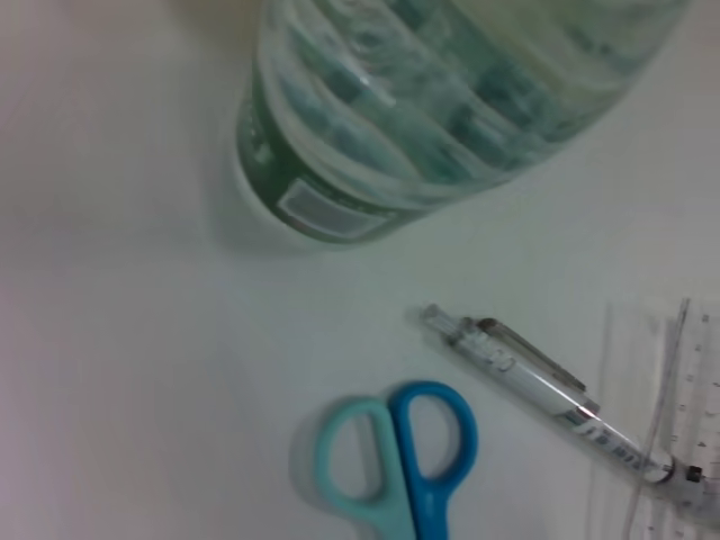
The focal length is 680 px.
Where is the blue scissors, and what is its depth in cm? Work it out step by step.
Pixel: (408, 511)
Edge pixels: (315, 461), (474, 461)
Size in pixels = 474 - 315 = 159 px
True size ≈ 5.1 cm
Distance = focal length × true size / size in pixels = 680 × 5.1 / 159 = 21.8 cm
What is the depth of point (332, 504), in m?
0.21
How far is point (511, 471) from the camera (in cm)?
22.3
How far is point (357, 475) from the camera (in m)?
0.21
